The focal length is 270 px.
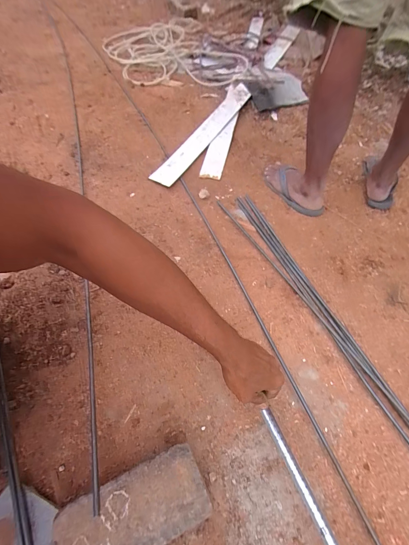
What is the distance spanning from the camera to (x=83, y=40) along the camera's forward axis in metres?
1.673

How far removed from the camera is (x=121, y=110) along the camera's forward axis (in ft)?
3.867

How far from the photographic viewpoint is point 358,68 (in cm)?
59.9

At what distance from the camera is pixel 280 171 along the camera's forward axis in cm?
91.0

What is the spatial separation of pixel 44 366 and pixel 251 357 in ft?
1.403

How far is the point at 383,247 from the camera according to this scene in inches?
30.63

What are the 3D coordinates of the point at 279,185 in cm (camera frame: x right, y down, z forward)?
(24.4, -26.4, 88.8)

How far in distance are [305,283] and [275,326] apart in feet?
0.521

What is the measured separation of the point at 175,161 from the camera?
0.947m

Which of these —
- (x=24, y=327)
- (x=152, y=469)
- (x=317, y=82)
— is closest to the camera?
(x=152, y=469)

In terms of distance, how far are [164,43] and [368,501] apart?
212.1cm

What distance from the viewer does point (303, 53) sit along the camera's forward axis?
1485 mm

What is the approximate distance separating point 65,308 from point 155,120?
84.8 cm

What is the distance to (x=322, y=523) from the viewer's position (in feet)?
1.091

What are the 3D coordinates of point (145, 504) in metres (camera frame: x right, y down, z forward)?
(-0.082, 0.332, 0.345)

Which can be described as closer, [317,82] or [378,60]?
[317,82]

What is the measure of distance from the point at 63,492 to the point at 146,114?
1273 mm

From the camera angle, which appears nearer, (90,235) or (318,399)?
(90,235)

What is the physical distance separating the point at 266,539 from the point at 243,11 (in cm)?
261.1

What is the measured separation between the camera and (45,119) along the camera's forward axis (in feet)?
3.575

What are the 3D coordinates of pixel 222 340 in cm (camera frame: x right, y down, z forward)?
(2.4, 9.3, 34.3)

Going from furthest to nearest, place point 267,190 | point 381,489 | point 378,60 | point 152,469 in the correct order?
1. point 378,60
2. point 267,190
3. point 381,489
4. point 152,469

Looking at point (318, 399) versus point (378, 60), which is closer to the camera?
point (318, 399)
